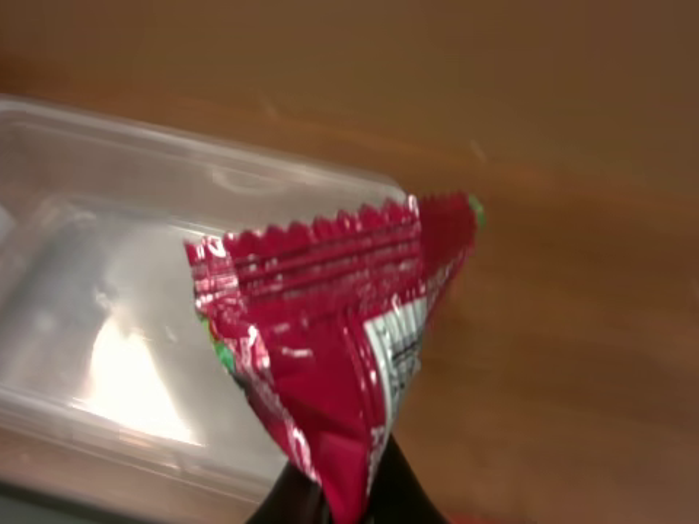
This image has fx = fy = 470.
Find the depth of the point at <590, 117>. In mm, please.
408 mm
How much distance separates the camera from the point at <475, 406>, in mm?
338 mm
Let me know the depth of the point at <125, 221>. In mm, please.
407 mm
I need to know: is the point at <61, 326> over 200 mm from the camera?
yes
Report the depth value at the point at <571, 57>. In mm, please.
369 mm
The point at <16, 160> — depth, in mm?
360 mm
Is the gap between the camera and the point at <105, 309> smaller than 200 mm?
no
